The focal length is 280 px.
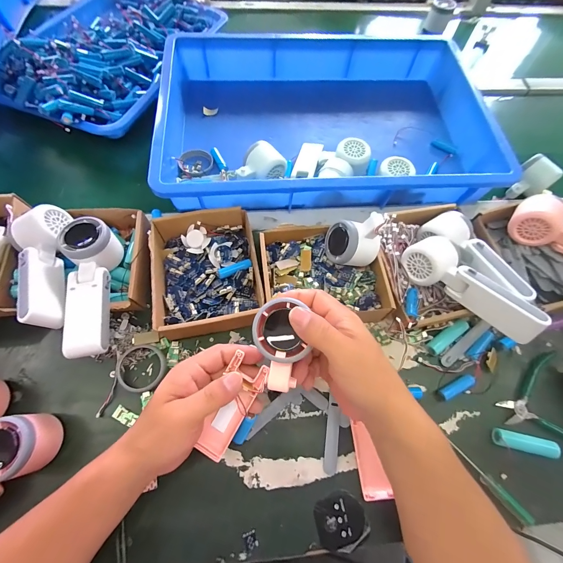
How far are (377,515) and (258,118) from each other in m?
0.658

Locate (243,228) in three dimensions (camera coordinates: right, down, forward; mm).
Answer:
(-59, -82, 435)

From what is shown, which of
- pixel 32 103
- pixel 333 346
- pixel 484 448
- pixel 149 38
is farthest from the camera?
pixel 149 38

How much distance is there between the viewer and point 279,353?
25.3cm

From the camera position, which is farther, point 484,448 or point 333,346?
point 484,448

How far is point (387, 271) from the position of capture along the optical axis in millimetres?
385

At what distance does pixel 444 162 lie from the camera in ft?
1.746

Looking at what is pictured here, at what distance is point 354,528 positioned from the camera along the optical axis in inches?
12.03

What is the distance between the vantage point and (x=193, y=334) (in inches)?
15.36

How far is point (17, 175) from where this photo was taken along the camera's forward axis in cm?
59.1

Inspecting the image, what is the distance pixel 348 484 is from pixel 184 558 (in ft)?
0.613

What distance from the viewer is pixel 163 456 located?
24.4 cm

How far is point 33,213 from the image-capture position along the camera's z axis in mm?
357

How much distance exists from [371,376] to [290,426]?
16.1cm

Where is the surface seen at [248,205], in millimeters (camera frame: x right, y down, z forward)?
(-54, -124, 465)

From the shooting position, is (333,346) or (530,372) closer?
(333,346)

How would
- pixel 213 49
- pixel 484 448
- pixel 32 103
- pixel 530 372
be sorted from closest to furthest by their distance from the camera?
1. pixel 484 448
2. pixel 530 372
3. pixel 32 103
4. pixel 213 49

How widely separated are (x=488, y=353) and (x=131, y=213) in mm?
533

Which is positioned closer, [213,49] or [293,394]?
[293,394]

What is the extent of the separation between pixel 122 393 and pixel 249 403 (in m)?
0.189

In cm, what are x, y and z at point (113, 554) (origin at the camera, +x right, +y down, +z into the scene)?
(-17.3, 28.2, 29.4)

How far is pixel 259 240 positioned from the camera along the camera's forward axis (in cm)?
39.8

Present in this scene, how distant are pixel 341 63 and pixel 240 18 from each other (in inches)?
18.12
